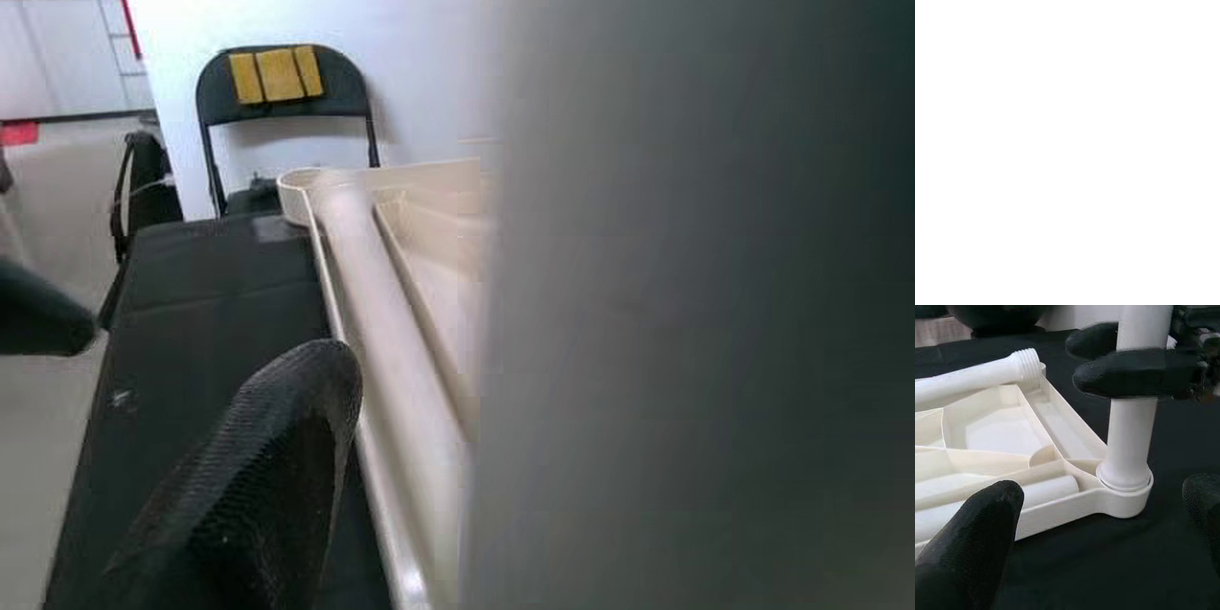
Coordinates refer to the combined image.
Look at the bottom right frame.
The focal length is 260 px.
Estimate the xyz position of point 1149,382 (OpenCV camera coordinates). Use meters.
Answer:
(0.042, -0.038, 0.129)

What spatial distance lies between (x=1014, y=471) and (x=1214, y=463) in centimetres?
21.9

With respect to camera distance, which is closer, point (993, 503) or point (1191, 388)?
point (993, 503)

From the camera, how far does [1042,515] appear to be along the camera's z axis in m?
0.22

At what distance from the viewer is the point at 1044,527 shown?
221 mm

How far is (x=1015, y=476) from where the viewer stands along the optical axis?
0.24 m

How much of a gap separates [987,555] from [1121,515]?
0.18 meters

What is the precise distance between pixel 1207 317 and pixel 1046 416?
10.39 inches

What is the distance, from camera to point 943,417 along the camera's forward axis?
33.5 cm

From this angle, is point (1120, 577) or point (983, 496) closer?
point (983, 496)

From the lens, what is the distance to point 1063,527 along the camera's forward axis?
228 millimetres

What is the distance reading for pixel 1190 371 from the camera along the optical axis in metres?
0.13

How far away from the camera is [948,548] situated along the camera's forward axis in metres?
0.06

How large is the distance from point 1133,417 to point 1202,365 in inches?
2.38

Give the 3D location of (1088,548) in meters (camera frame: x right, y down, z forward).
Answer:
(0.017, 0.074, 0.209)

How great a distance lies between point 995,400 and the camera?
388 mm

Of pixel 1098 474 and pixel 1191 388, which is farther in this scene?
pixel 1098 474
